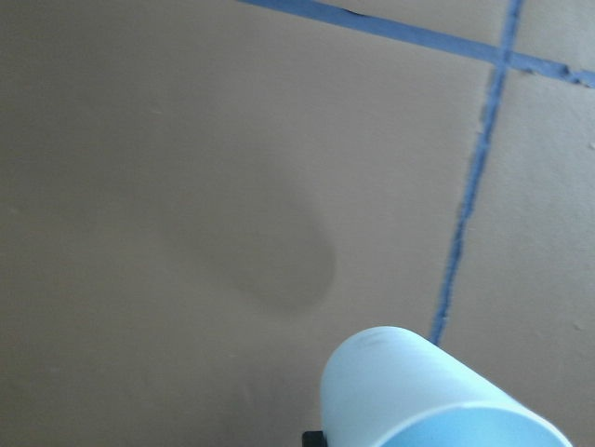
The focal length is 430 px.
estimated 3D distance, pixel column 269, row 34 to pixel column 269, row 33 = 0.001 m
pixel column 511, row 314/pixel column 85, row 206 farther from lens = pixel column 511, row 314
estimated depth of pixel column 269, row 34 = 0.241 m
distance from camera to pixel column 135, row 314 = 0.249 m
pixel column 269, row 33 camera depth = 0.240 m
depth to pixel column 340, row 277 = 0.264 m
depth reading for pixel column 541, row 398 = 0.295 m
